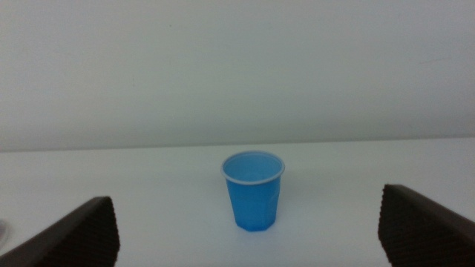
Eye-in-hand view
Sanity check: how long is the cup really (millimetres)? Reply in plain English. The longest measurement of the cup is around 89 mm.
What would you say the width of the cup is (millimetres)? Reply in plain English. To fit around the cup, the fingers should spread 57 mm.
